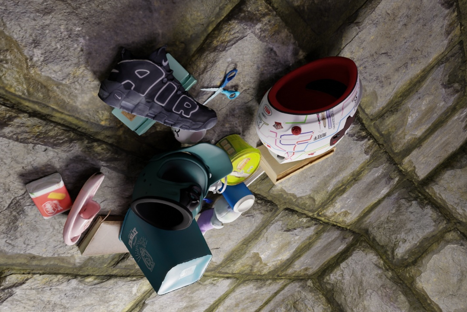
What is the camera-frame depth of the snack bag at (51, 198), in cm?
95.2
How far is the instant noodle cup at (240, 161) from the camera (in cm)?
120.8
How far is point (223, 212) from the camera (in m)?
1.330
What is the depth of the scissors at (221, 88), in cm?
102.9
